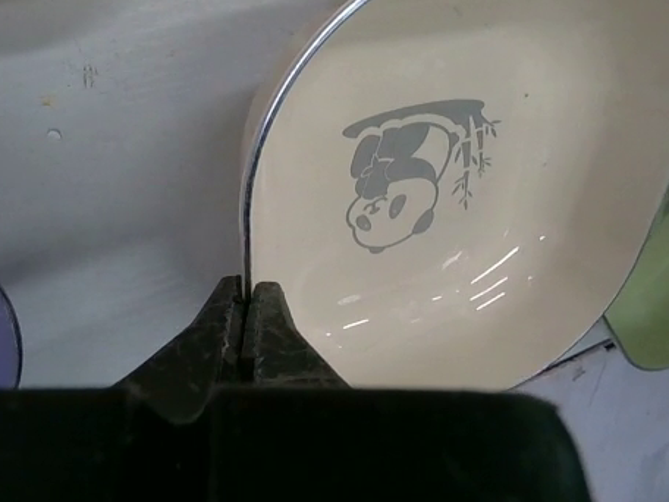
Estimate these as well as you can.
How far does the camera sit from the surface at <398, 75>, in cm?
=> approx. 16.1 cm
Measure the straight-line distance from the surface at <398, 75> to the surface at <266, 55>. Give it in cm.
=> approx. 4.5 cm
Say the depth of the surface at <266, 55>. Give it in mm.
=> approx. 180 mm
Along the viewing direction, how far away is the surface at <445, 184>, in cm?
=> approx. 19.4 cm
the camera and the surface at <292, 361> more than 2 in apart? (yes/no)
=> yes
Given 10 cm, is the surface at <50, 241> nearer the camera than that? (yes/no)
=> no
